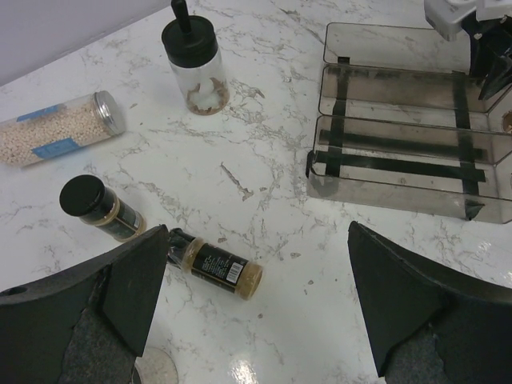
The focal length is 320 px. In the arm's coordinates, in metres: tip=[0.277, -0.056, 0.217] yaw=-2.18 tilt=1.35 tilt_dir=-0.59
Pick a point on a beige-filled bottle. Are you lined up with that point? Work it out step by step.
Beige-filled bottle: pixel (216, 266)
Spot straight below the gripper: (280, 298)
Gap right in the picture ≈ -0.061 m
Gap up in the picture ≈ 0.027 m
Picture right, in the arm's axes = (cos(yaw), sin(yaw)) = (cos(-2.18), sin(-2.18)) = (-0.572, -0.820)
Picture up, in the arm's axes = (-sin(yaw), cos(yaw)) = (0.820, -0.572)
Move = gap right * picture right + gap up * picture up = -0.061 * (-0.572, -0.820) + 0.027 * (0.820, -0.572) = (0.057, 0.035) m
Goal = tip + move = (0.277, -0.056) + (0.057, 0.035) = (0.334, -0.021) m
Distance to move = sqrt(0.057^2 + 0.035^2) = 0.067 m
Lined up (within 0.02 m)? 0.067 >= 0.02, so no
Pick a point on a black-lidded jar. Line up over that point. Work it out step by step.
Black-lidded jar: pixel (86, 199)
Spot straight below the gripper: (280, 298)
Gap right in the picture ≈ -0.167 m
Gap up in the picture ≈ 0.072 m
Picture right, in the arm's axes = (cos(yaw), sin(yaw)) = (cos(-2.18), sin(-2.18)) = (-0.572, -0.820)
Picture up, in the arm's axes = (-sin(yaw), cos(yaw)) = (0.820, -0.572)
Move = gap right * picture right + gap up * picture up = -0.167 * (-0.572, -0.820) + 0.072 * (0.820, -0.572) = (0.155, 0.096) m
Goal = tip + move = (0.277, -0.056) + (0.155, 0.096) = (0.432, 0.040) m
Distance to move = sqrt(0.155^2 + 0.096^2) = 0.182 m
Already lined up (within 0.02 m)? 0.182 >= 0.02, so no
